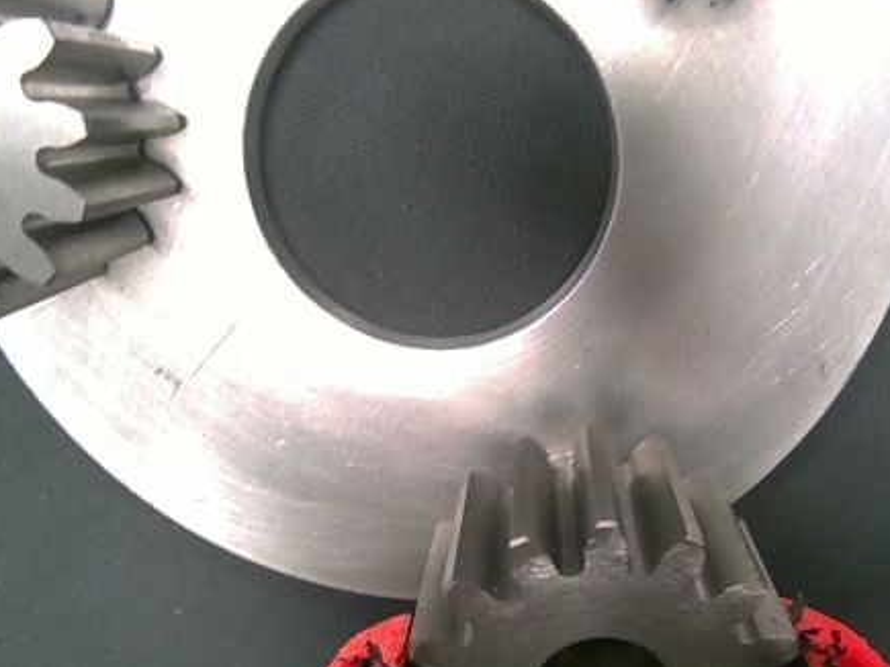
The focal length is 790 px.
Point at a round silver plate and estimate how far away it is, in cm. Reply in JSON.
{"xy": [312, 442], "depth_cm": 12.1}
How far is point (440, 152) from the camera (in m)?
0.11
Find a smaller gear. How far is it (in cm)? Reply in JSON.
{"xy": [661, 633], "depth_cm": 7.9}
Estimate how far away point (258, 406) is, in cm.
11.8
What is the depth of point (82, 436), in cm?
11.9
